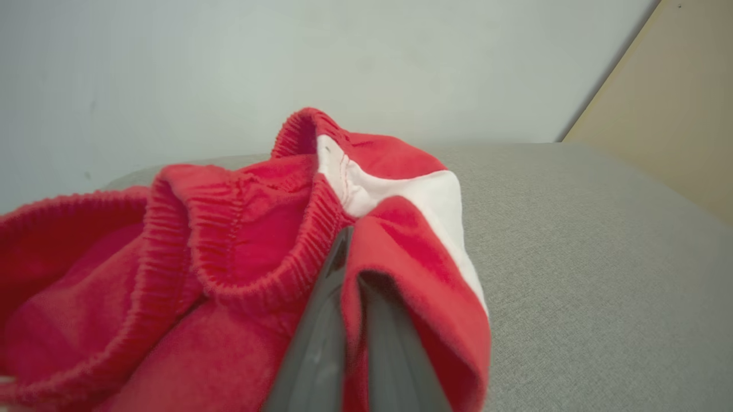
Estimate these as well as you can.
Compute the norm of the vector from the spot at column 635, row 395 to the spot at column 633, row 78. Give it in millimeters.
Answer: It comes to 708 millimeters.
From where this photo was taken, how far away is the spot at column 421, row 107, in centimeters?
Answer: Roughly 49.6 centimeters.
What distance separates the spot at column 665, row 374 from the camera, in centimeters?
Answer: Around 18.3 centimeters.
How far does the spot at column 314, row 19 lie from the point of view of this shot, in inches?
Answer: 13.7 inches.
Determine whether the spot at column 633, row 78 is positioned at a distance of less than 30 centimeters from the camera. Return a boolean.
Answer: false
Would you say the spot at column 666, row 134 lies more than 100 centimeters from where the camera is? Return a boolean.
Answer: false
